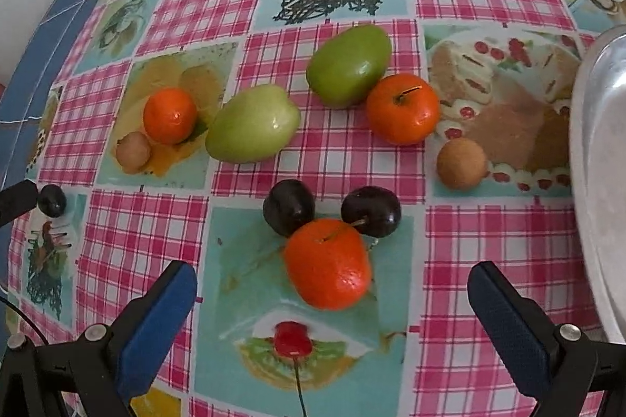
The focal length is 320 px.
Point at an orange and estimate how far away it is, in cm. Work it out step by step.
Location: (326, 259)
Endpoints: (291, 280), (365, 248)
Span in pixels = sqrt((365 - 291)**2 + (280 - 248)**2) = 81 px
Physical span ~ 3.4 cm
Depth = focal length * physical span / span in pixels = 320 * 3.4 / 81 = 13.4 cm
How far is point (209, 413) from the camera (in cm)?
13.7
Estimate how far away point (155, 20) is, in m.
0.262
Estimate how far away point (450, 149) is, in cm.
14.3
